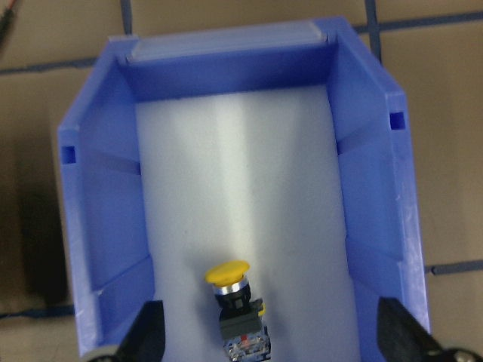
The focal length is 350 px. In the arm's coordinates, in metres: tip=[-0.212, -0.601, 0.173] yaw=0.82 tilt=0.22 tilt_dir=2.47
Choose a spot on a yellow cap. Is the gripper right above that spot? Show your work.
Yellow cap: pixel (225, 274)
Going straight down, the gripper lands at: (260, 264)
Offset right in the picture ≈ -0.029 m
Offset up in the picture ≈ -0.004 m
Picture right, in the arm's axes = (cos(yaw), sin(yaw)) = (cos(0.82), sin(0.82)) = (0.682, 0.731)
Picture up, in the arm's axes = (-sin(yaw), cos(yaw)) = (-0.731, 0.682)
Move = offset right × picture right + offset up × picture up = -0.029 × (0.682, 0.731) + (-0.004) × (-0.731, 0.682) = (-0.017, -0.024) m
Target = tip + move = (-0.212, -0.601) + (-0.017, -0.024) = (-0.229, -0.625) m
Length of the move = √((-0.017)² + (-0.024)²) = 0.029 m
Lined up (within 0.02 m)? 0.029 ≥ 0.02, so no
